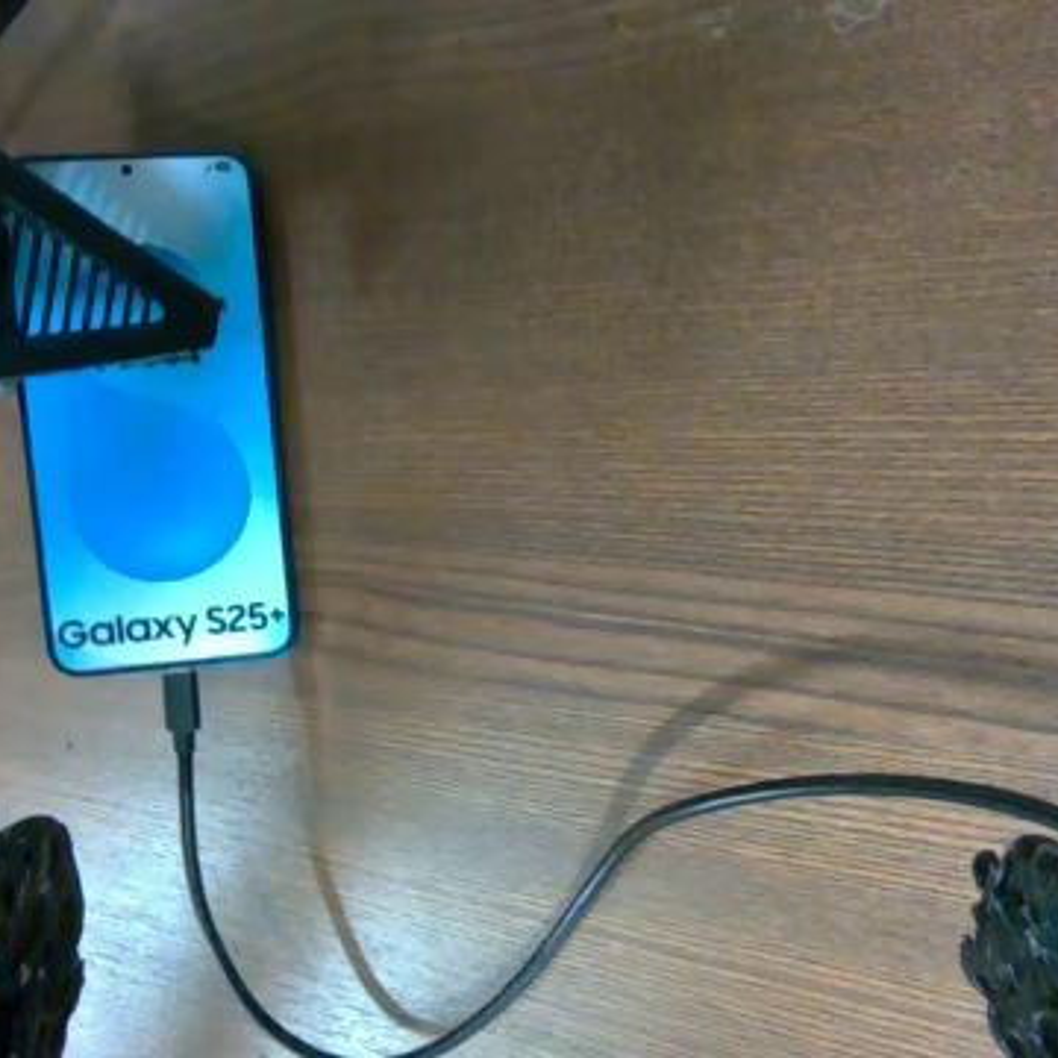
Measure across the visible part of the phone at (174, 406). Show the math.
Real span ~ 7.9 cm
Endpoints: (25, 421), (274, 396)
Span in the image = sqrt((274 - 25)**2 + (421 - 396)**2) = 250 px
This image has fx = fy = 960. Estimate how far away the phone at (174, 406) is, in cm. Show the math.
Depth = focal length * real span / span in the image = 960 * 7.9 / 250 = 30.3 cm
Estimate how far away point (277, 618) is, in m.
0.30
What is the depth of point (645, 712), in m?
0.26
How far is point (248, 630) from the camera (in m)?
0.30
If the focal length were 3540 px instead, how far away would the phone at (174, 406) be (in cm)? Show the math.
Depth = focal length * real span / span in the image = 3540 * 7.9 / 250 = 111.9 cm
